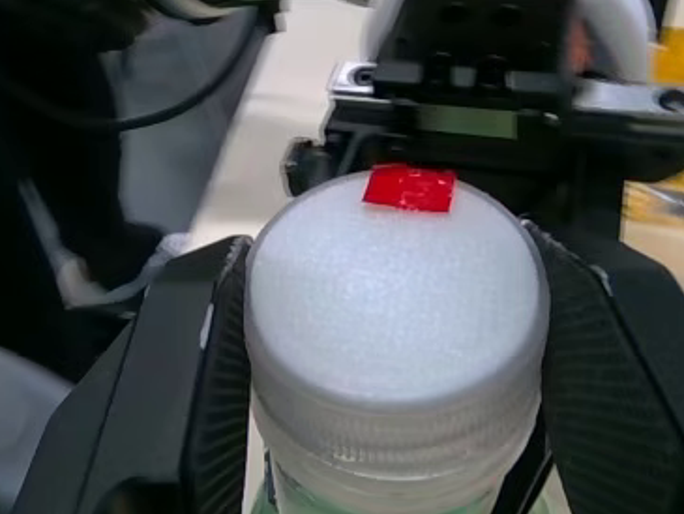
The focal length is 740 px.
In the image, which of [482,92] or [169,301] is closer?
[169,301]

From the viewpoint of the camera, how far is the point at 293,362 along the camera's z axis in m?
0.085

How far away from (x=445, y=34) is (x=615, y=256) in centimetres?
7.6

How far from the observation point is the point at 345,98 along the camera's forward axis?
0.148 metres

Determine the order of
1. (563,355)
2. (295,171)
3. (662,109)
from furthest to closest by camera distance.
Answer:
(295,171)
(662,109)
(563,355)

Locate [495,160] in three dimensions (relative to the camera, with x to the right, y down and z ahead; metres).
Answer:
(0.030, -0.019, 0.144)

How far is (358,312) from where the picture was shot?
0.088 m

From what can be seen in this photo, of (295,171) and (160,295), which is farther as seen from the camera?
(295,171)

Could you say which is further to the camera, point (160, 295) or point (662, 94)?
point (662, 94)

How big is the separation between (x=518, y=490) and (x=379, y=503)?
42 millimetres

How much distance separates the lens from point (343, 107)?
0.489ft

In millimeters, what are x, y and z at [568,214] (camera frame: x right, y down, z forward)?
(42, -8, 138)

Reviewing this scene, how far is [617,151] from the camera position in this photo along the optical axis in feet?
0.443

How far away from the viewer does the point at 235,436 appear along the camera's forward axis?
81 mm

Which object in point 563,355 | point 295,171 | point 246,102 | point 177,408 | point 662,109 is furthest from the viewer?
point 246,102

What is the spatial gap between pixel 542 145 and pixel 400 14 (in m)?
0.040

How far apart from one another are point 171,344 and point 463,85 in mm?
88

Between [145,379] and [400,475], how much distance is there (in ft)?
0.118

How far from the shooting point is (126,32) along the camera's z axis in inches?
11.18

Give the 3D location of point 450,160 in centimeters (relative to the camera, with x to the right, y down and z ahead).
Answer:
(2.2, -2.0, 14.8)

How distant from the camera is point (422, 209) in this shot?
0.100m

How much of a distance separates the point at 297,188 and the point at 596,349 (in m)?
0.092

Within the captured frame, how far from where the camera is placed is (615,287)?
0.251ft
